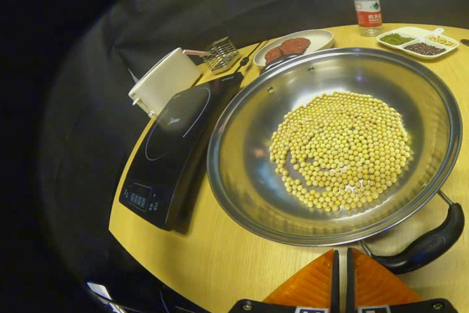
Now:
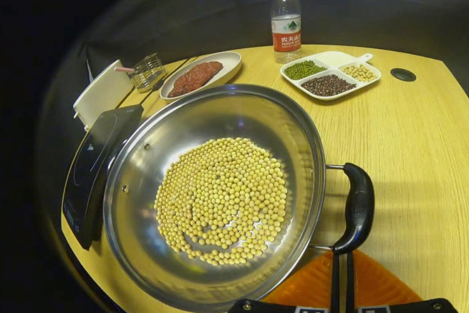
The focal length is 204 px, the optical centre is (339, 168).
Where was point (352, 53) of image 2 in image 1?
[425, 28]
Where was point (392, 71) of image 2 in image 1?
[461, 41]
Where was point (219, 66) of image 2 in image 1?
[307, 41]
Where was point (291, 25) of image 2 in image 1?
[375, 5]
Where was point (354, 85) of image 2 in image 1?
[443, 49]
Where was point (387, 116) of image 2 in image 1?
out of view
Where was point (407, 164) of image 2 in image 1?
out of view
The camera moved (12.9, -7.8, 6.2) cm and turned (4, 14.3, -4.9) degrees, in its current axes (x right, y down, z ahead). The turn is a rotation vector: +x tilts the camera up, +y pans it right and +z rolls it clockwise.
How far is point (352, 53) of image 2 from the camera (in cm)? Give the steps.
In image 1: (425, 28)
Lens distortion: too large to triangulate
Depth ~ 44.0 cm
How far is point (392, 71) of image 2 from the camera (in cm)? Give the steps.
In image 1: (461, 41)
Lens distortion: too large to triangulate
Depth ~ 38.5 cm
